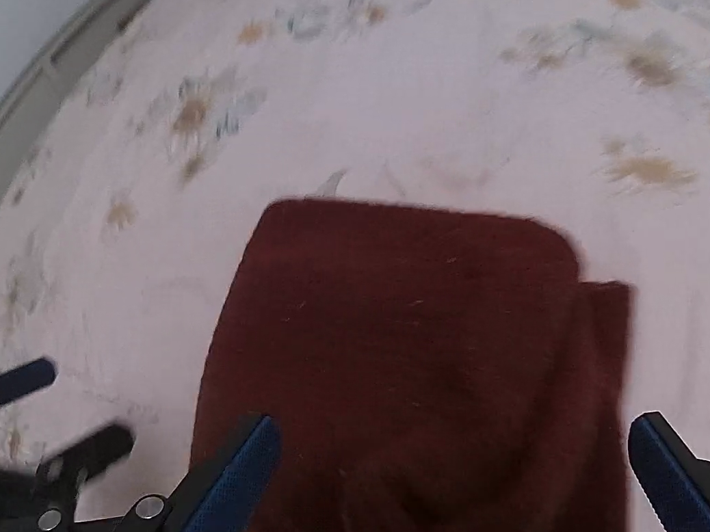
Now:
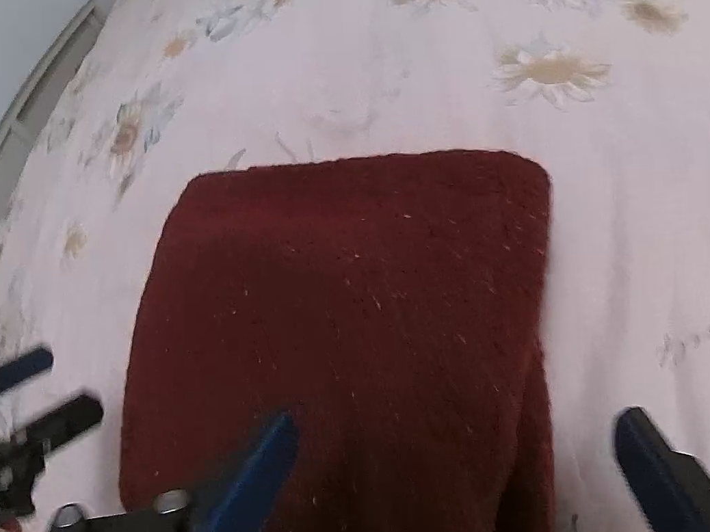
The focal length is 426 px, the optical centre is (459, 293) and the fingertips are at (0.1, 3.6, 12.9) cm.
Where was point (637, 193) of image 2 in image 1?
[707, 295]
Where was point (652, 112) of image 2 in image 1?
out of view
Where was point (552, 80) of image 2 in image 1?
[650, 179]
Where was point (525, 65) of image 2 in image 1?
[628, 160]
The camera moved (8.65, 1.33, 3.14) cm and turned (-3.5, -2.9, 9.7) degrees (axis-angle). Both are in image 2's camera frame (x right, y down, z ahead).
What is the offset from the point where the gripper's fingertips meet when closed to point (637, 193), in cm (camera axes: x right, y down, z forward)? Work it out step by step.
Same point in image 1: (707, 295)
Lens distortion: too large to triangulate
Depth by eye ≈ 23.2 cm
Right of the camera ≈ 10.5 cm
Down from the camera ≈ -5.9 cm
Offset = (right, down, depth) - fingertips = (10.5, -5.9, 23.2) - (0.1, 3.6, 12.9) = (10.4, -9.5, 10.3) cm
If I closed now, would that point be between the fingertips? no
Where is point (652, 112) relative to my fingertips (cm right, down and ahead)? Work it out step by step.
Same point in image 1: out of view, so can't triangulate
Depth by eye ≈ 24.9 cm
Right of the camera ≈ 13.1 cm
Down from the camera ≈ -12.3 cm
Offset = (right, down, depth) - fingertips = (13.1, -12.3, 24.9) - (0.1, 3.6, 12.9) = (13.0, -15.9, 12.0) cm
If I closed now, would that point be between the fingertips? no
